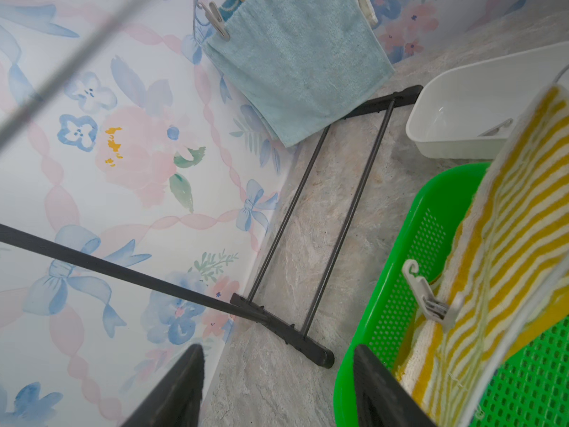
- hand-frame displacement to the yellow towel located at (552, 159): Right: 0.167 m / up: 0.051 m / forward: 0.086 m
